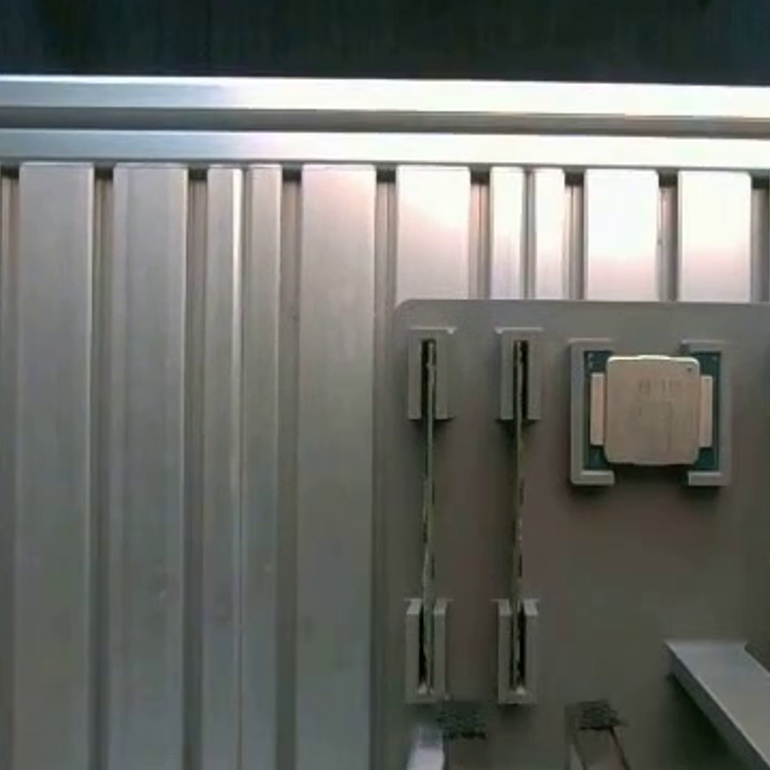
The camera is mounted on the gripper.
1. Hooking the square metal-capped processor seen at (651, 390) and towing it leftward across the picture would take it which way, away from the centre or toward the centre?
toward the centre
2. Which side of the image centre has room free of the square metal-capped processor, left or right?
left
